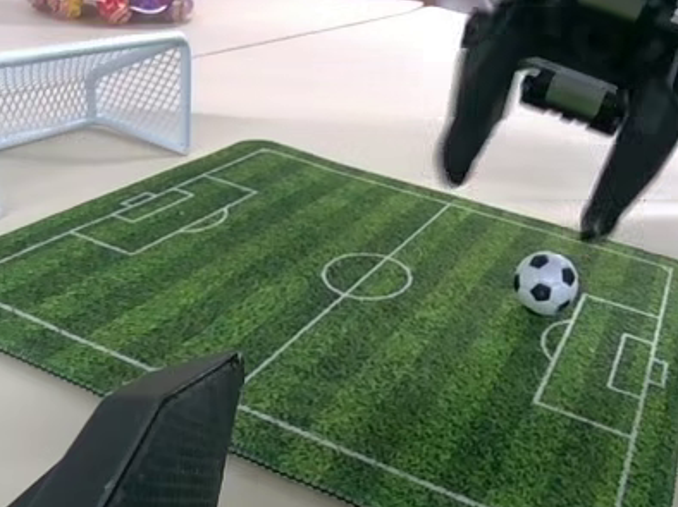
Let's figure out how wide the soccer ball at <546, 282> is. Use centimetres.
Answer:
2.5cm
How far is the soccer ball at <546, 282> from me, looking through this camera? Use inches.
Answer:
9.9in
